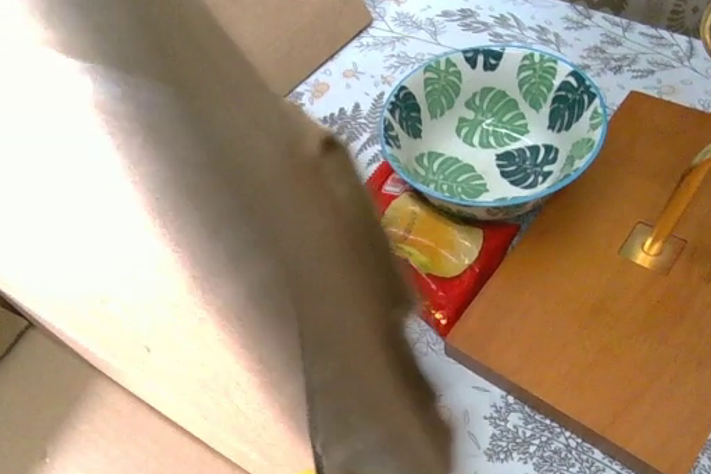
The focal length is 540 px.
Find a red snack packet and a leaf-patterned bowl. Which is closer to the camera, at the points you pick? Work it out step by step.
Red snack packet: at (452, 256), depth: about 29.7 cm
Leaf-patterned bowl: at (492, 128), depth: about 35.1 cm
Comparison: 29.7 < 35.1
Closer: red snack packet
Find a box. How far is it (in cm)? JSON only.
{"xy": [85, 406], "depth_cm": 30.0}
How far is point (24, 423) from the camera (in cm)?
30.7
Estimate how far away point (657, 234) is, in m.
0.271
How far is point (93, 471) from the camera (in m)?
0.279
